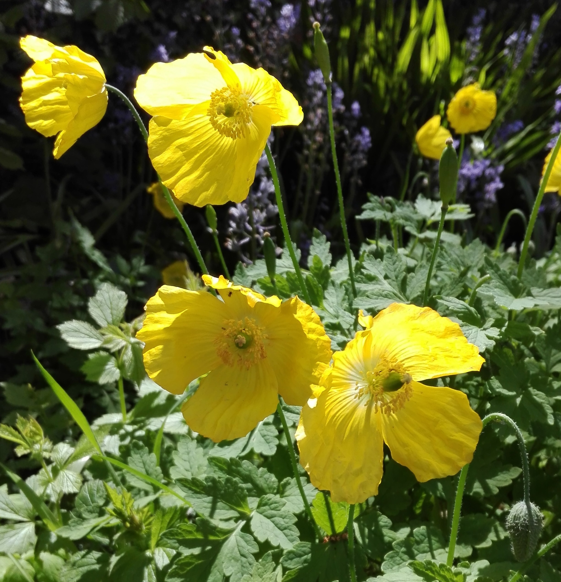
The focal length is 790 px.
Prompt: how long is the thing, the flower bud casing at 448,173
Response: 2.6 cm

Prompt: From this photo, how wide is the green flower stem at 339,189?
Response: 0.2 cm

Prompt: Between the green flower stem at 339,189 and the yellow poppy flower at 390,404, which is at greater depth?
Response: The green flower stem

